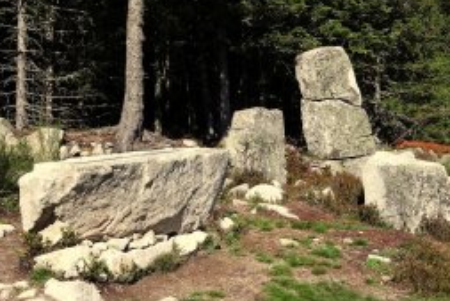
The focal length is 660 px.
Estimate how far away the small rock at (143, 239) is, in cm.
871.1
